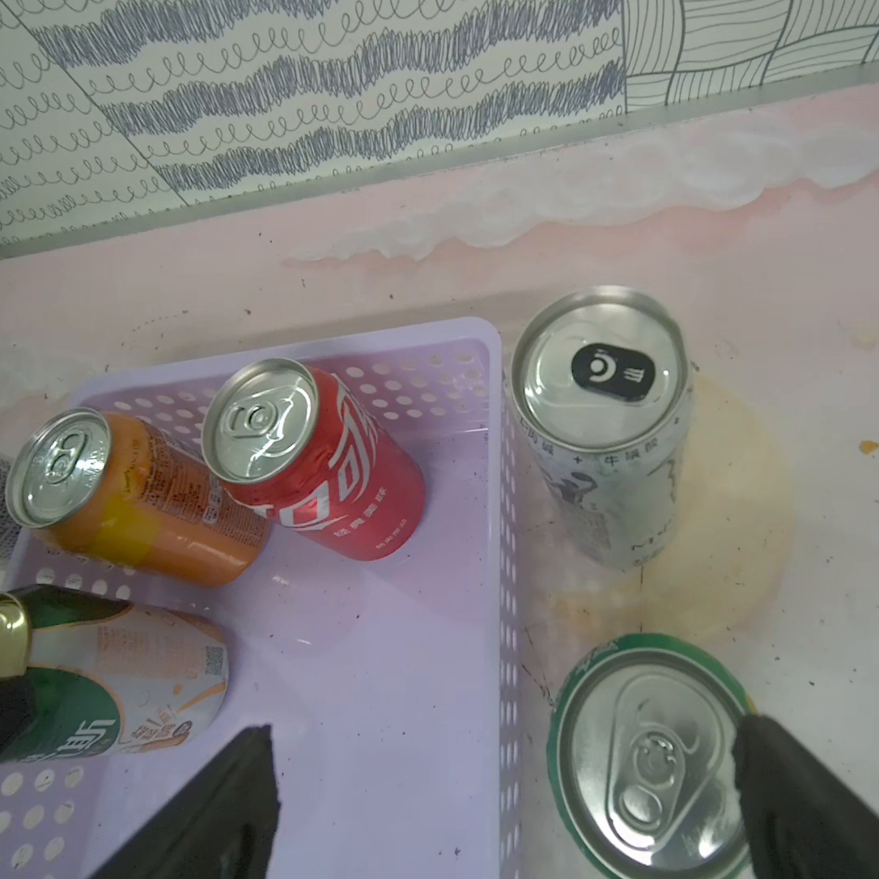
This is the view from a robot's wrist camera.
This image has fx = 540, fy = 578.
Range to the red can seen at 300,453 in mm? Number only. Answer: 218
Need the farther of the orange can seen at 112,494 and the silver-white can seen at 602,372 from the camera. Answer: orange can
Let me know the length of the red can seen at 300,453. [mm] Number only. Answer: 118
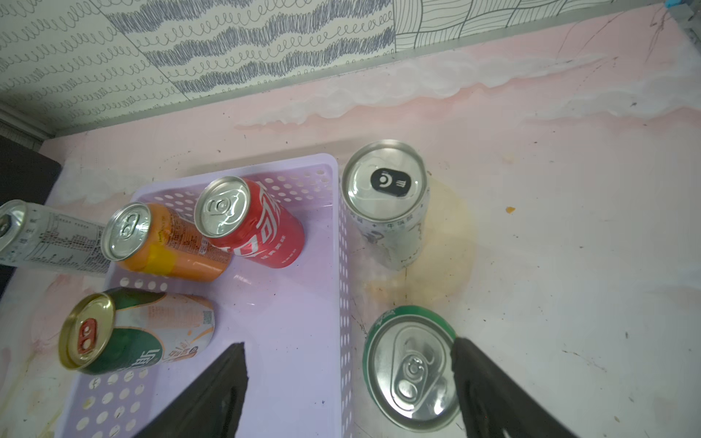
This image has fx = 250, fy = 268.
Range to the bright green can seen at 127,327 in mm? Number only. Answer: 204
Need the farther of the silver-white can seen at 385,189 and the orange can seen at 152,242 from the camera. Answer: orange can
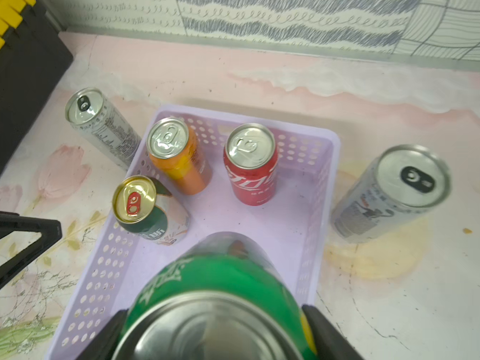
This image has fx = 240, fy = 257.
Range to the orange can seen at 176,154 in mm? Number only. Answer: 282
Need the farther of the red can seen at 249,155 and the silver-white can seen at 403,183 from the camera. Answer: red can
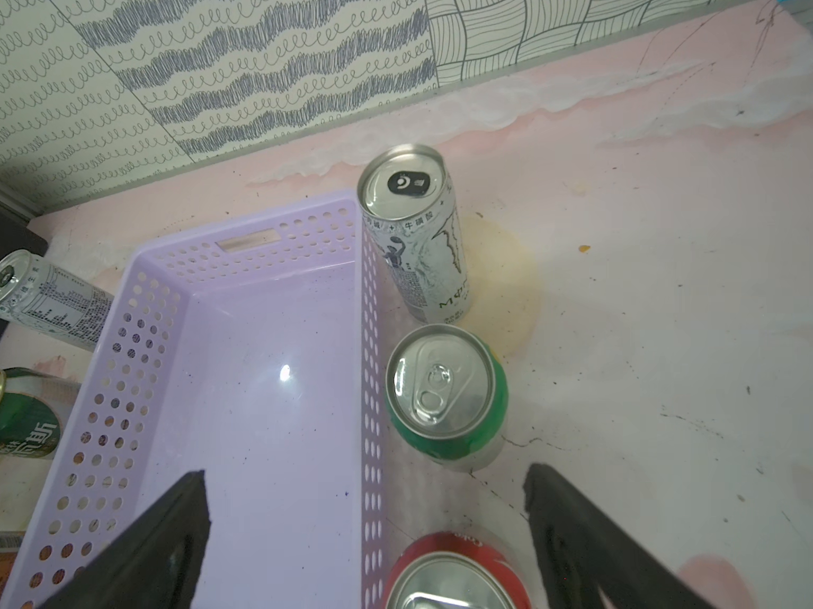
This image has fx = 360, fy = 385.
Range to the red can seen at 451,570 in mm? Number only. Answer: 144
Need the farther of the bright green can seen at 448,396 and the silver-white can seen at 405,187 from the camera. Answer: silver-white can
